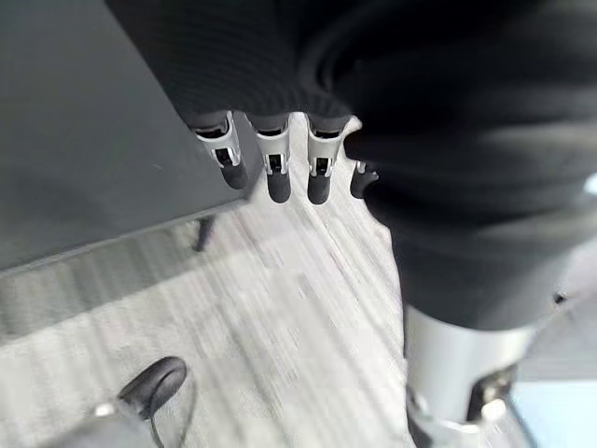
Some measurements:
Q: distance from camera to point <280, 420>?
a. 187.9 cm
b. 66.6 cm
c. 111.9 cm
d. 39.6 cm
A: b
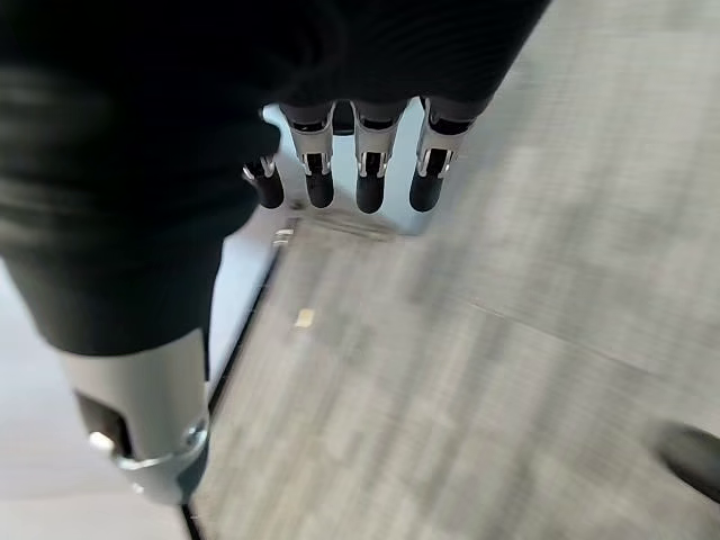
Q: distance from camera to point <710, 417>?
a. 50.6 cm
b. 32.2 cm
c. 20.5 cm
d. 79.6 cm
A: a
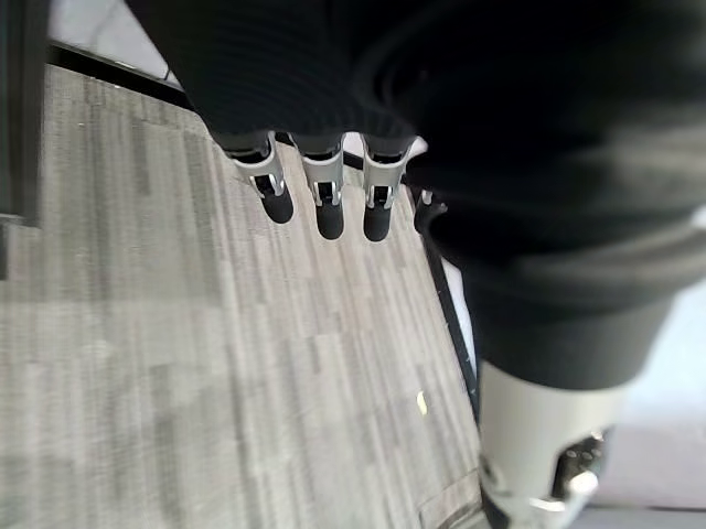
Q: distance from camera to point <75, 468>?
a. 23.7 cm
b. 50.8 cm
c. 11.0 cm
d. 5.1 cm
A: b
